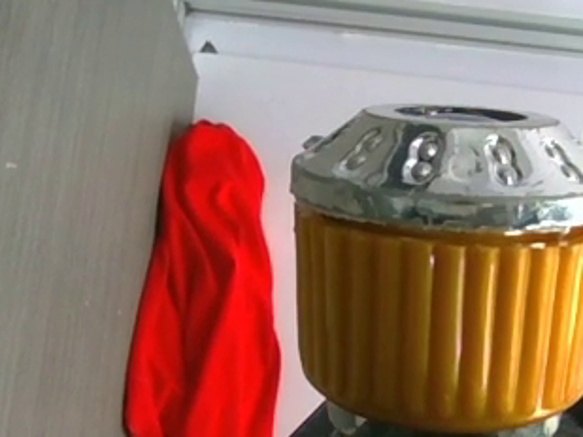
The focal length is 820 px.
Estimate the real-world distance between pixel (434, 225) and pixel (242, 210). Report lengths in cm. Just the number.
66.2

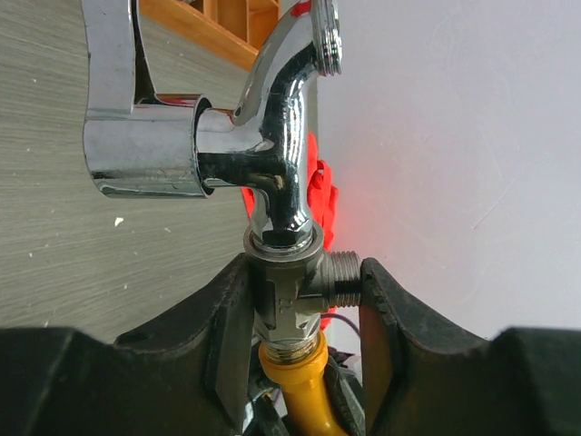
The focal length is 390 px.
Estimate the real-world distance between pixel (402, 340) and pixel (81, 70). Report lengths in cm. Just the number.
36.2

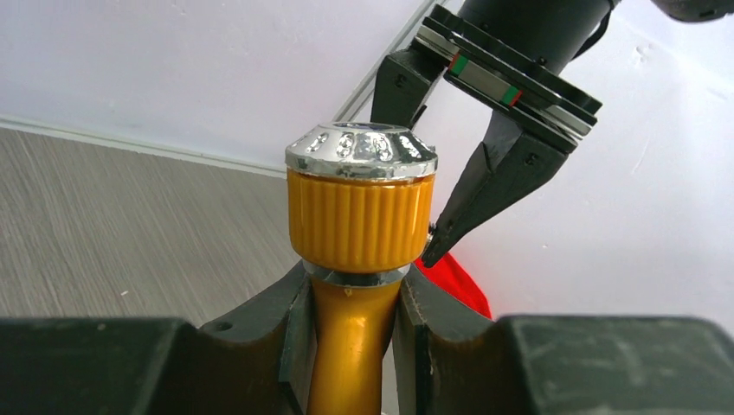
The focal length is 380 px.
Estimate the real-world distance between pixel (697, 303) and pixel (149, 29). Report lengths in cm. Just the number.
86.6

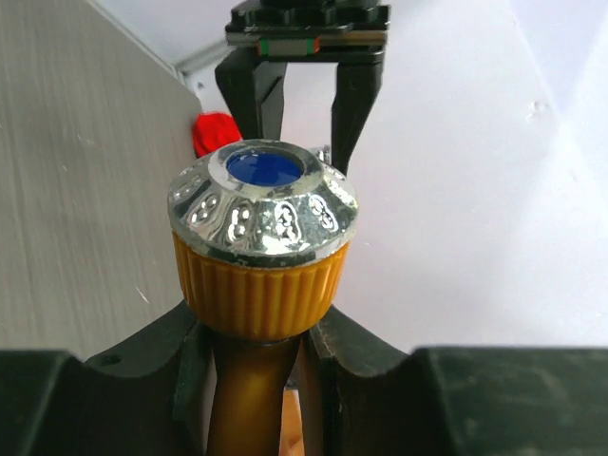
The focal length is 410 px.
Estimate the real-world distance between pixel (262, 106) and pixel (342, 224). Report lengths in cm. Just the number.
16.5

